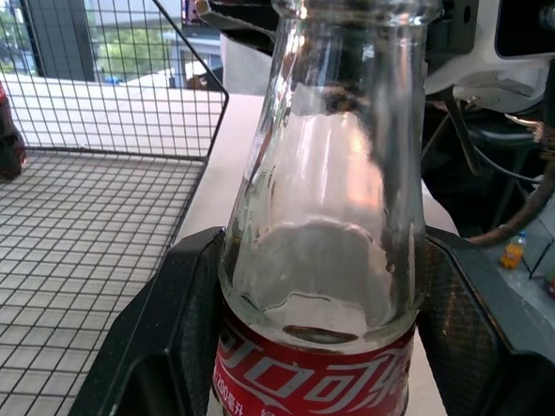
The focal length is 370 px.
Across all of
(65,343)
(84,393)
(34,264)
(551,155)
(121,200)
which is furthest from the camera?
(121,200)

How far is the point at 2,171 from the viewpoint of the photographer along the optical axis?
32.8 cm

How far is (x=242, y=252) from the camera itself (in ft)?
0.253

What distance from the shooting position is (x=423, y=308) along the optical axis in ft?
0.268

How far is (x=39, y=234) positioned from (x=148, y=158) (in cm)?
14.5

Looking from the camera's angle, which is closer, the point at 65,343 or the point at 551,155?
the point at 551,155

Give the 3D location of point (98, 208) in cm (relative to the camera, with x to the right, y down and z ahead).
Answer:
(-14.7, 0.0, 30.3)

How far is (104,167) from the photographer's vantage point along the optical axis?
0.367 meters

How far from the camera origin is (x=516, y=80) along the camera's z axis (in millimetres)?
204

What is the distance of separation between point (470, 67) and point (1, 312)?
0.263 meters

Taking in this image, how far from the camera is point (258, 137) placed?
0.270 feet

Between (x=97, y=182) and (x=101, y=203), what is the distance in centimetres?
4.0

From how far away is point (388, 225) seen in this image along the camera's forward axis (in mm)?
74

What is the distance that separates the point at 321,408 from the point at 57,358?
162mm

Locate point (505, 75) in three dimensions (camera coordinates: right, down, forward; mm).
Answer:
(126, -73, 201)

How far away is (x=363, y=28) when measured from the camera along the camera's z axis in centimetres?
6.7

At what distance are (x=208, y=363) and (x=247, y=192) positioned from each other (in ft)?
0.119

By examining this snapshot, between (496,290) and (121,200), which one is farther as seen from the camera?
(121,200)

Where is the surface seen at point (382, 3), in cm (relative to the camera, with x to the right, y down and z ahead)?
(1.9, -3.7, 6.5)

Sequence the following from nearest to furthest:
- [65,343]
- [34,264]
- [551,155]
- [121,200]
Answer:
[551,155]
[65,343]
[34,264]
[121,200]

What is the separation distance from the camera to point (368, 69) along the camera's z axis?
0.071 metres

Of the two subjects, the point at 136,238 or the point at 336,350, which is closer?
the point at 336,350
